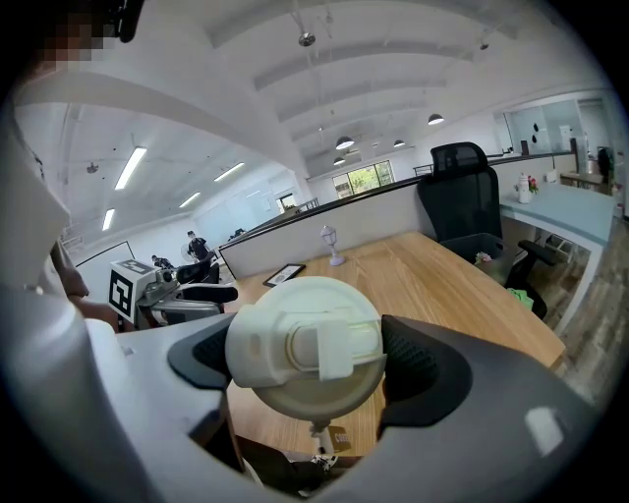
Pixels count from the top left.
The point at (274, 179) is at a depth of five hundred centimetres.
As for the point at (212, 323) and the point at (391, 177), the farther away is the point at (391, 177).
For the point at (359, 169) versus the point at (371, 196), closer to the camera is the point at (371, 196).
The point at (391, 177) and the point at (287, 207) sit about four hundred fifty-four centimetres from each other.
